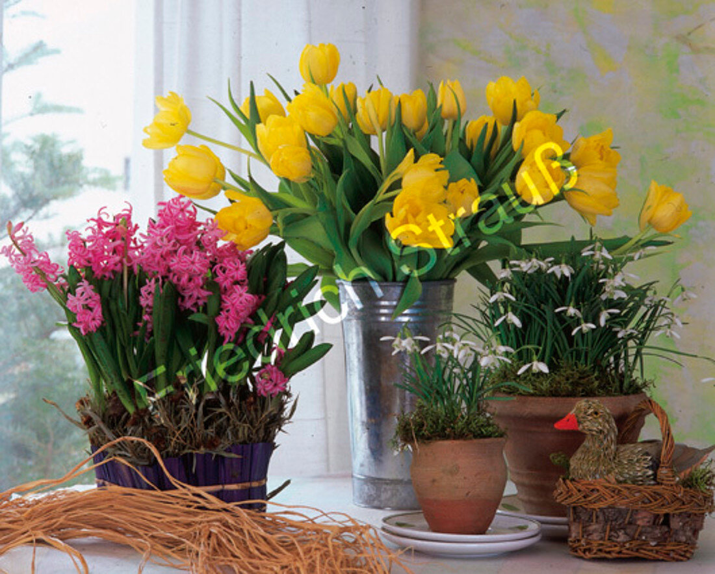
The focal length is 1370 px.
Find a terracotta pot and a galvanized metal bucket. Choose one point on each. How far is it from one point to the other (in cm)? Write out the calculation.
Terracotta pot: pixel (545, 443), depth ≈ 150.3 cm
Galvanized metal bucket: pixel (380, 382), depth ≈ 161.5 cm
Gap across the image ≈ 18.8 cm
Depth gap = 161.5 − 150.3 = 11.2 cm
Straight-line distance = √(gap across the image² + depth gap²) = √(18.8² + 11.2²) = 21.9 cm
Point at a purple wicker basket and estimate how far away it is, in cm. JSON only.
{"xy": [200, 473], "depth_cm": 142.4}
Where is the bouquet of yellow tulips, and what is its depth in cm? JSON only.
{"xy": [397, 176], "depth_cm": 155.2}
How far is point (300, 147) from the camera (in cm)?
156.2
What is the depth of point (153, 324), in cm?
143.6
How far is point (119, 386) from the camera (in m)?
1.433
